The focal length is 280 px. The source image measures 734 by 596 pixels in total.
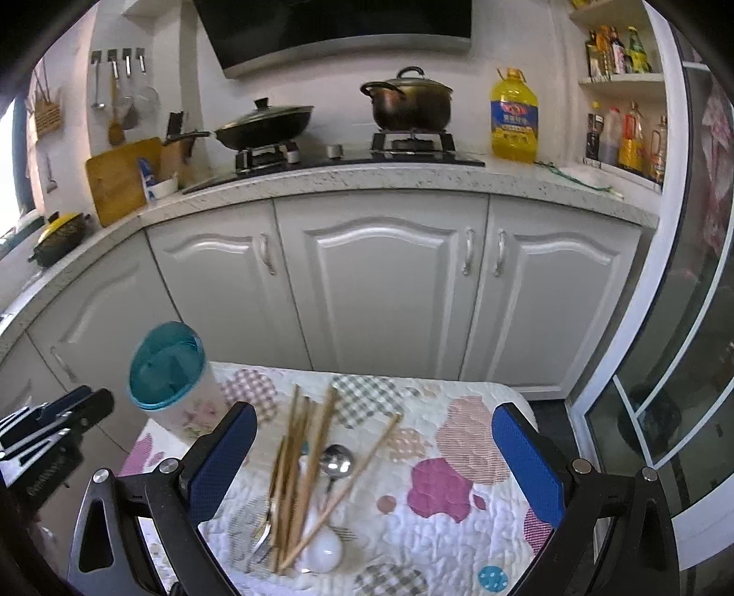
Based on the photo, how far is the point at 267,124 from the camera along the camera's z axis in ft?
1.98

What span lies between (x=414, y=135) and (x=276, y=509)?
32.69 inches

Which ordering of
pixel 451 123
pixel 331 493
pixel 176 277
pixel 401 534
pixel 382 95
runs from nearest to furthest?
pixel 401 534 → pixel 331 493 → pixel 382 95 → pixel 176 277 → pixel 451 123

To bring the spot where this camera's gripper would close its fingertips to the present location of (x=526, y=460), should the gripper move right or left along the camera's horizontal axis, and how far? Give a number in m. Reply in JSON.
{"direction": "right", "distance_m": 0.051}

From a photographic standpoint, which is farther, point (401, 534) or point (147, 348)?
point (147, 348)

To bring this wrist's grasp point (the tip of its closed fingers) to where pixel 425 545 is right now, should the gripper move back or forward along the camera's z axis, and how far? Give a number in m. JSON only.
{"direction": "forward", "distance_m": 0.107}

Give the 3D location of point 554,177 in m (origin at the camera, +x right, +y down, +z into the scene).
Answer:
(0.424, -0.342, 0.482)

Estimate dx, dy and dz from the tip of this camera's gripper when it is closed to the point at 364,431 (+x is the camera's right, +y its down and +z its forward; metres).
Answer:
(-0.009, 0.105, 0.231)

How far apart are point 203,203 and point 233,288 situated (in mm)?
259

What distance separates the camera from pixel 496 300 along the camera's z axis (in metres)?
0.64

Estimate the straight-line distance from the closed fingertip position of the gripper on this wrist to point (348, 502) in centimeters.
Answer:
23.2

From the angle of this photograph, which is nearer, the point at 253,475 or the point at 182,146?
the point at 253,475

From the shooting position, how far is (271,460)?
330 mm

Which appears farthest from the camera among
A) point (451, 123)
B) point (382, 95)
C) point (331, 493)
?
point (451, 123)

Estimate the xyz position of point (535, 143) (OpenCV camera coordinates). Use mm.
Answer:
(546, -602, 671)

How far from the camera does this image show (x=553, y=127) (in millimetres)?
707

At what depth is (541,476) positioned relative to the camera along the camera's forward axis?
0.07 meters

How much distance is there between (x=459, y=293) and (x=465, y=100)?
28.37 inches

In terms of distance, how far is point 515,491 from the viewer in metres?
0.27

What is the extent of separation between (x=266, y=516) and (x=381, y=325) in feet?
1.79

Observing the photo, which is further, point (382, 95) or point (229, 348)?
point (229, 348)

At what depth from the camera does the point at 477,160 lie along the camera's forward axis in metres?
0.52

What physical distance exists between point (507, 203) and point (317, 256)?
430mm

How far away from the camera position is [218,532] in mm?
242

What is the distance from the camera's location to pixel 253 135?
2.050 ft

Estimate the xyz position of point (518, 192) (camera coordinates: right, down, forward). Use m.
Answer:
(0.283, -0.254, 0.443)

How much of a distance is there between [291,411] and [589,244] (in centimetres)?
70.7
